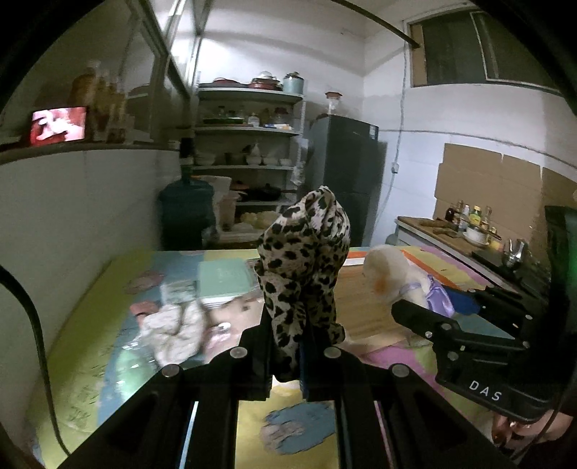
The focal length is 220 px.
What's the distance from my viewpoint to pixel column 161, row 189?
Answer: 90.3 centimetres
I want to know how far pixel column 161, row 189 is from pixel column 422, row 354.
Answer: 111.4 centimetres
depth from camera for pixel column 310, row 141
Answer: 211.4 centimetres
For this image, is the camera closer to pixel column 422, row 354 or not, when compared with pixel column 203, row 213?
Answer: yes
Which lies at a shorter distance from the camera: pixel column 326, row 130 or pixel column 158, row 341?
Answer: pixel column 158, row 341
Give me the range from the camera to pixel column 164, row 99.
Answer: 100.8 centimetres
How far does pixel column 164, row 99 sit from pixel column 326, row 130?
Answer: 136.1 centimetres
